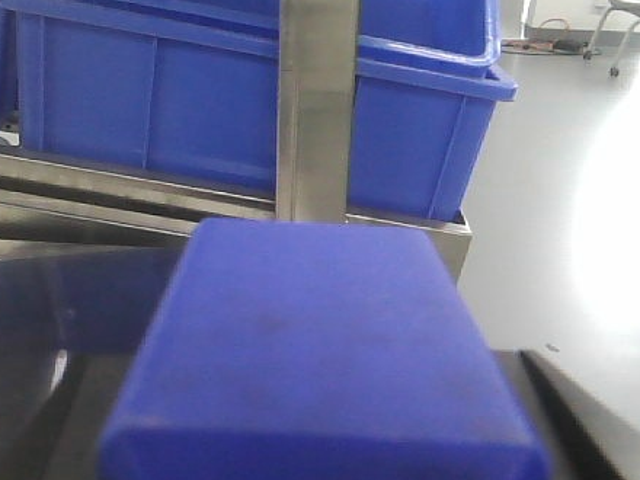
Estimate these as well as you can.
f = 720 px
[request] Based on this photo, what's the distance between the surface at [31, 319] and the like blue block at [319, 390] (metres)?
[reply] Around 0.51 metres, point to point.
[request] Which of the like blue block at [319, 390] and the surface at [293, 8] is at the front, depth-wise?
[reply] The like blue block at [319, 390] is nearer the lens.
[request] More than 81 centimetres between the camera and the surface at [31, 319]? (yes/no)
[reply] No.
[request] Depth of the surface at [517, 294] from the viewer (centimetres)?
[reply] Maybe 198 centimetres.
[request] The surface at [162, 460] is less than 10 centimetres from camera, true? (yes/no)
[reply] Yes.
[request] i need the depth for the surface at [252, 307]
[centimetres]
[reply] It's roughly 9 centimetres from the lens.
